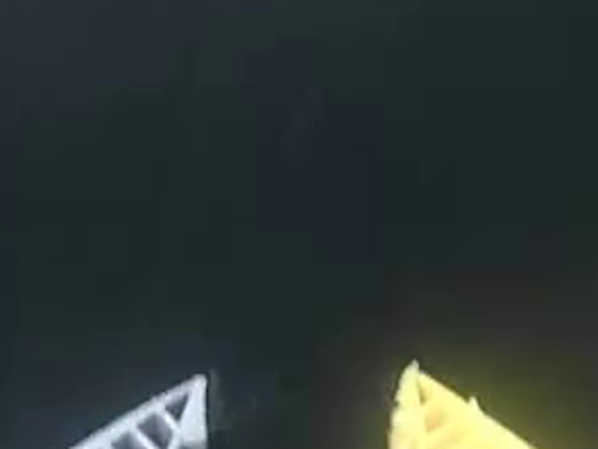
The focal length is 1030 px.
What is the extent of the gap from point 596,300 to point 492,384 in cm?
4.0

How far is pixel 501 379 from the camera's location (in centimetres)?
28.8

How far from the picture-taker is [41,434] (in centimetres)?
28.0

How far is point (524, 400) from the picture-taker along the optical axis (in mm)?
285

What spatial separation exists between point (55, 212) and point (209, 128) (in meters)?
0.054

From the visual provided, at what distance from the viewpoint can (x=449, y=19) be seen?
0.345m

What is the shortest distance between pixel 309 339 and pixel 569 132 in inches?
4.21

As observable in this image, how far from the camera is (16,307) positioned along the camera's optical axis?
0.967ft

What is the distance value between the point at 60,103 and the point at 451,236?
13.0 cm

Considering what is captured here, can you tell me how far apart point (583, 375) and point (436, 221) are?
61 millimetres

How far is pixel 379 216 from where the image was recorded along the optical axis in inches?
12.22

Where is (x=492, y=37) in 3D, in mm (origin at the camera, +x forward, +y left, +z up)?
(342, -65, 62)

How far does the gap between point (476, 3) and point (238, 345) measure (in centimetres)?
14.6

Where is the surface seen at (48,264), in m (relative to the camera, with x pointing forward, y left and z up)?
(0.301, 0.073, -0.011)

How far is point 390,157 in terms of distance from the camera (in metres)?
0.320

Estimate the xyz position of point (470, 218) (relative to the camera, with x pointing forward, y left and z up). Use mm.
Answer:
(309, -51, 2)

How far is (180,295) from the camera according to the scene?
0.298 metres

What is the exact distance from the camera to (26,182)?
1.029 feet
